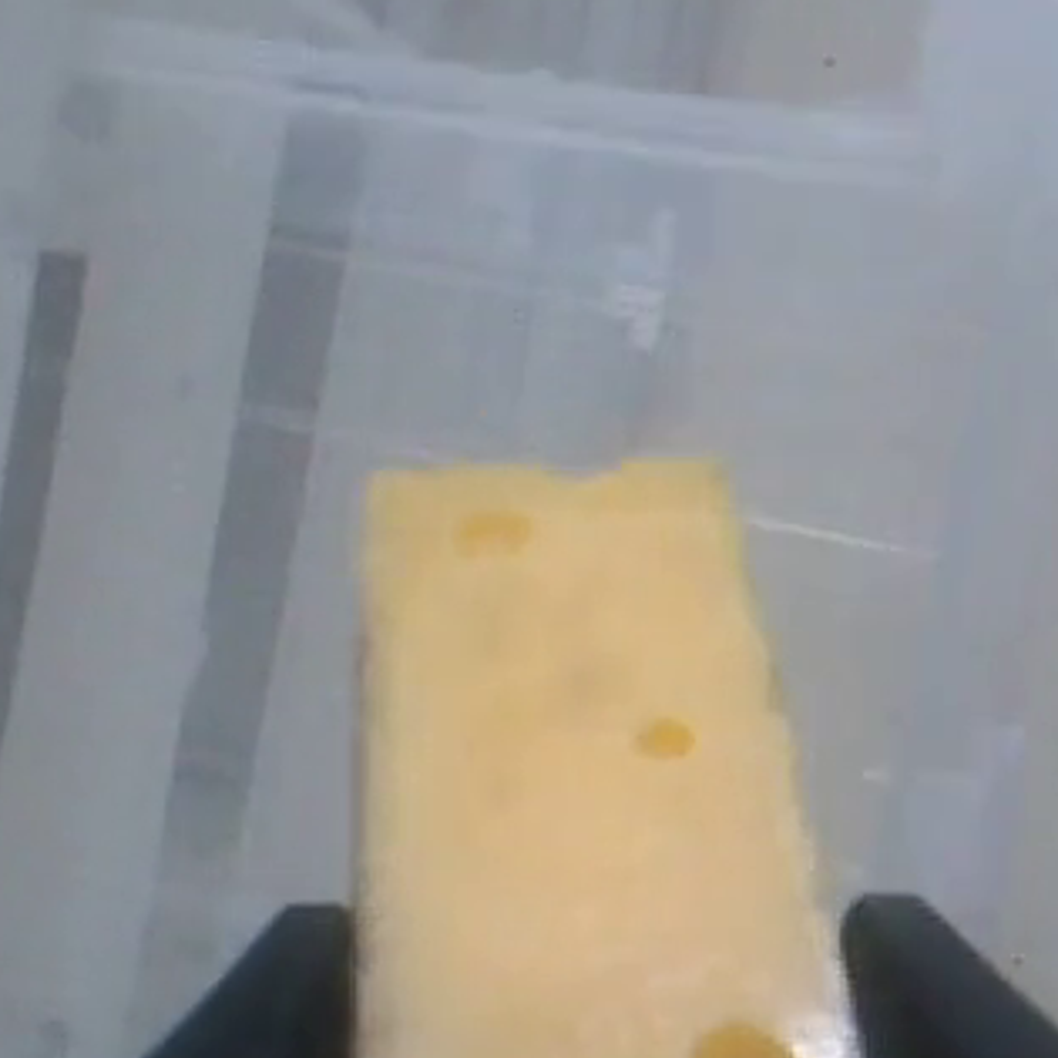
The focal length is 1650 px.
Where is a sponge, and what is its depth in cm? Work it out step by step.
Location: (579, 861)
Edge pixels: (356, 861), (809, 845)
Apparent span = sqrt((809 - 356)^2 + (861 - 845)^2) = 453 px
Physical span ≈ 3.2 cm
Distance from the camera = focal length * physical span / apparent span = 1650 * 3.2 / 453 = 11.7 cm
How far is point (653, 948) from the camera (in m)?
0.110
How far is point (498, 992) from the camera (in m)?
0.107
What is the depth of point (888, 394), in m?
0.366
